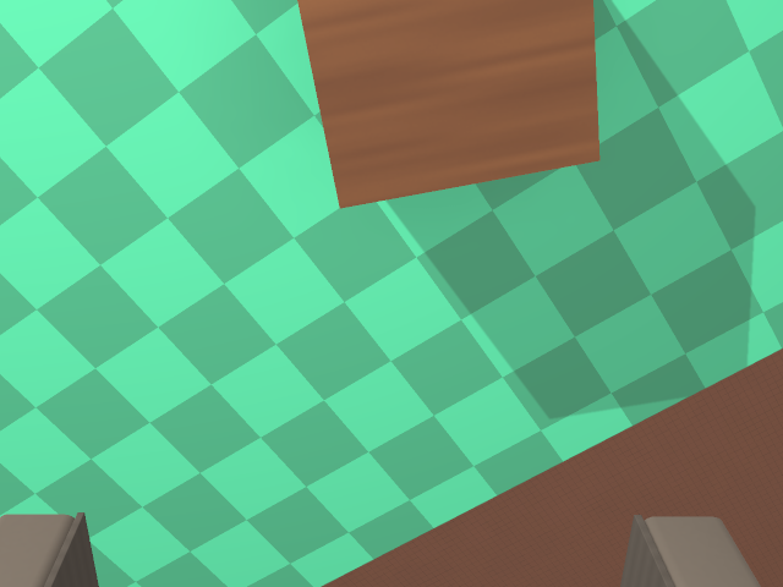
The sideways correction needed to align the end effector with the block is 0.02 m right.
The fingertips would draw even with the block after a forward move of 0.09 m.
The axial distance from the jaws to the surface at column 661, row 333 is 0.15 m.
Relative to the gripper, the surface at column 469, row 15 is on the right.
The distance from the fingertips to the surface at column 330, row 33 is 0.10 m.
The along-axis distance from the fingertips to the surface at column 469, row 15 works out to 0.09 m.
